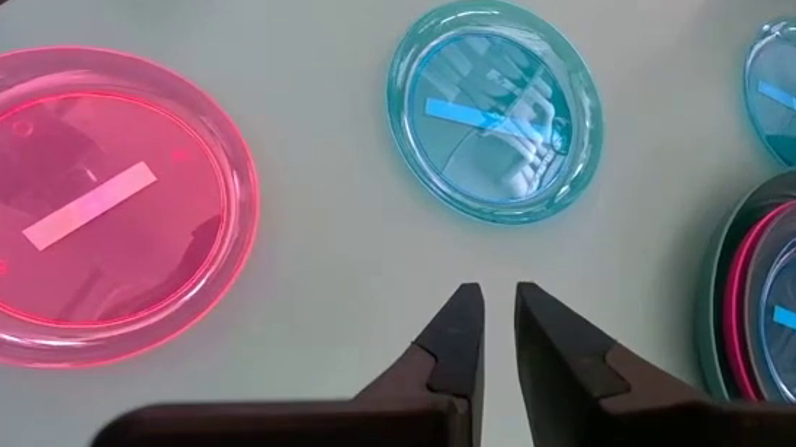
how wide would u say the translucent cyan plate near (496, 113) is
1: 0.617 metres
2: 0.320 metres
3: 0.166 metres
Answer: 3
Pick the nearer of the translucent pink plate near (124, 179) and the hot pink plate near (737, 359).
1: the hot pink plate
2: the translucent pink plate
Answer: 2
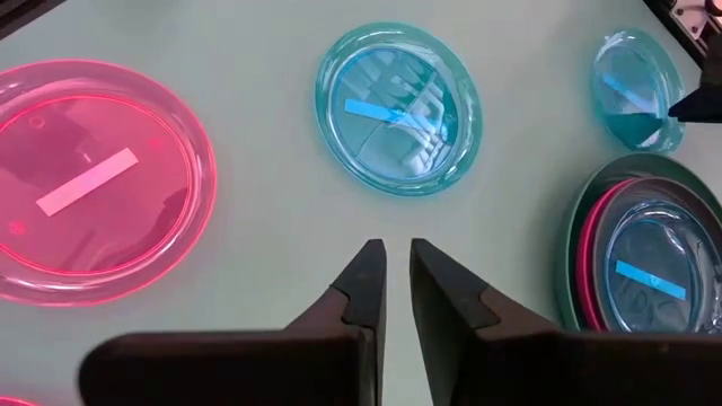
Pick the nearer of the translucent pink plate near (108, 161) and the dark green plate near (643, 164).
1: the translucent pink plate
2: the dark green plate
Answer: 1
